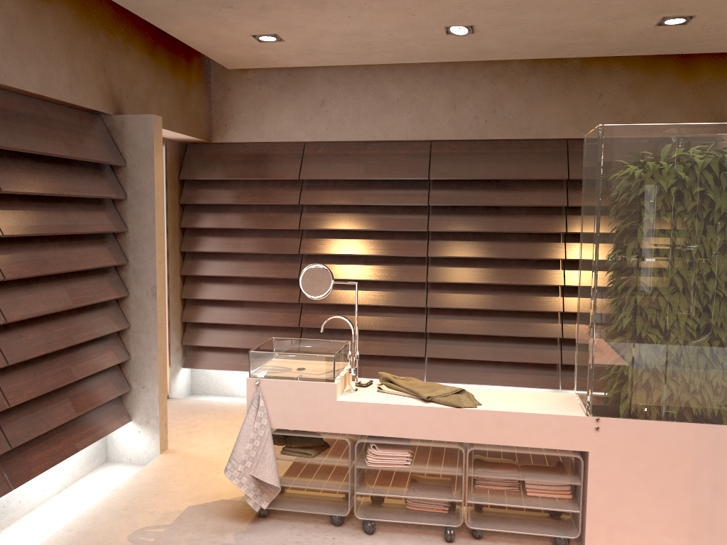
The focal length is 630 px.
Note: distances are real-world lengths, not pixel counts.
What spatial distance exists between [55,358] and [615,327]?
8.73 ft

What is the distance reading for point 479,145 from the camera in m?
4.65

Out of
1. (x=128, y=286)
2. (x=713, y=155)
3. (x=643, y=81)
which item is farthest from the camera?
(x=643, y=81)

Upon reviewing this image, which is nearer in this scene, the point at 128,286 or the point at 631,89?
the point at 128,286

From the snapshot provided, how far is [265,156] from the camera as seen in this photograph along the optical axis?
491 centimetres

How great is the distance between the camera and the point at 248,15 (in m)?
3.38

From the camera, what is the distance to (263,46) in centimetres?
400

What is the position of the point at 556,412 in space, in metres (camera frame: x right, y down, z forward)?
(0.82, 0.60, 2.68)

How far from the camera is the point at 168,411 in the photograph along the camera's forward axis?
4597mm

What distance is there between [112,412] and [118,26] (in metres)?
2.24

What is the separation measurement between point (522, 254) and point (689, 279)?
80.1 inches

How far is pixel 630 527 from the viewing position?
8.66ft

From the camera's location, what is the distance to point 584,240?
110 inches

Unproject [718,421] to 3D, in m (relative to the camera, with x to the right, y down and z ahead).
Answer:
(1.43, 0.60, 2.54)

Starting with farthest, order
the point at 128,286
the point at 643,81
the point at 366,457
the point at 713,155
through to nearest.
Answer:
the point at 643,81 → the point at 128,286 → the point at 366,457 → the point at 713,155

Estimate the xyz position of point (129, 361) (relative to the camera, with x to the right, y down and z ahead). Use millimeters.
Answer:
(-1392, 530, 3746)

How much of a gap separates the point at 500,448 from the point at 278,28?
2.57 meters

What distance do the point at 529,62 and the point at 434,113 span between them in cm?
75

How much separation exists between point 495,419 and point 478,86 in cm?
272

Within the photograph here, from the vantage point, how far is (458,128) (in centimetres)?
461

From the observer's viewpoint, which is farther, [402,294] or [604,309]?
[402,294]

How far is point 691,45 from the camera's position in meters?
3.88

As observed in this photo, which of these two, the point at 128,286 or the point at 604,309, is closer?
the point at 604,309
